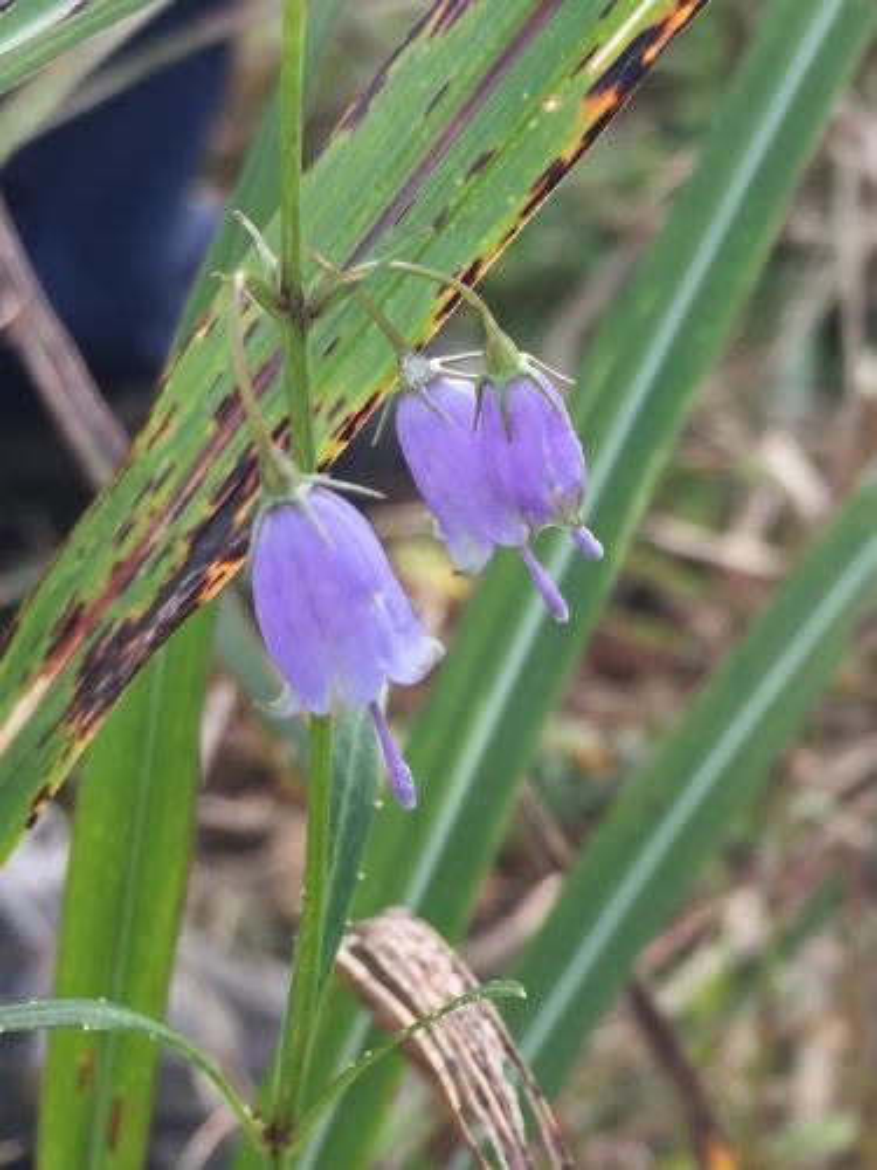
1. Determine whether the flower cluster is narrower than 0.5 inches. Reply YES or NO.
NO
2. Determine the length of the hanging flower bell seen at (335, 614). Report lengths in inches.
0.8
